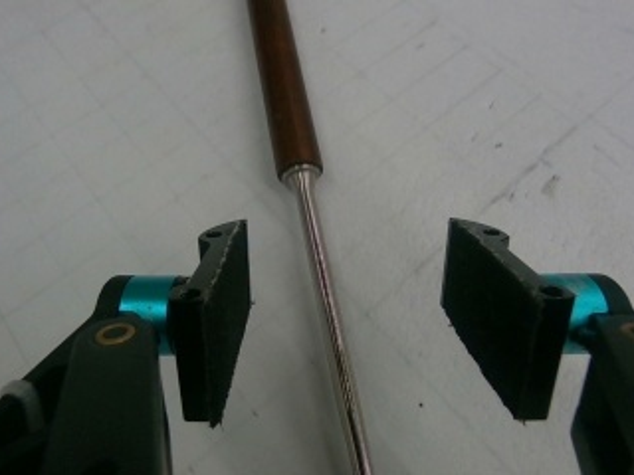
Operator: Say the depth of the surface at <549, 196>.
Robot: Somewhere near 16.5 centimeters.
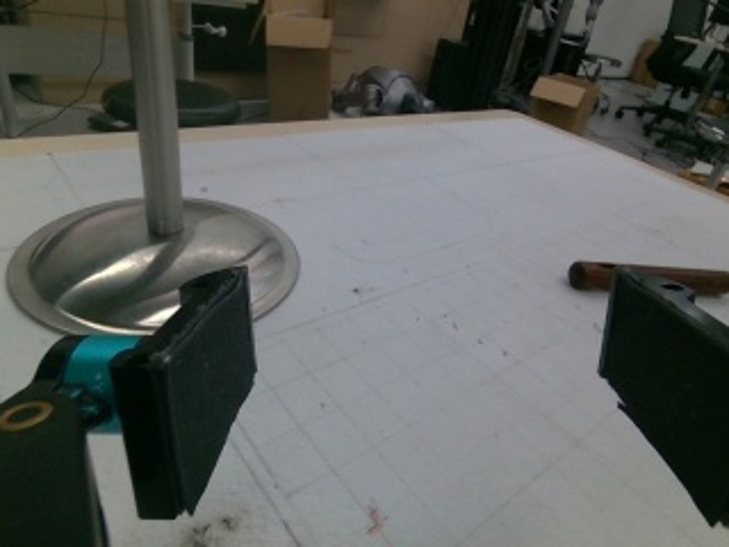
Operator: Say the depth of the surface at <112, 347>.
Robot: Somewhere near 7.7 centimeters.
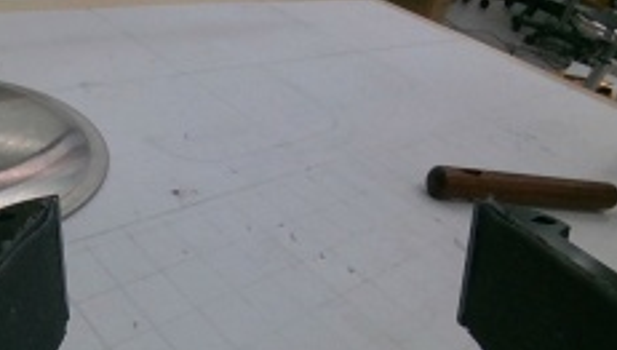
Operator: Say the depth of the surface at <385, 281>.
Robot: Somewhere near 26.7 centimeters.
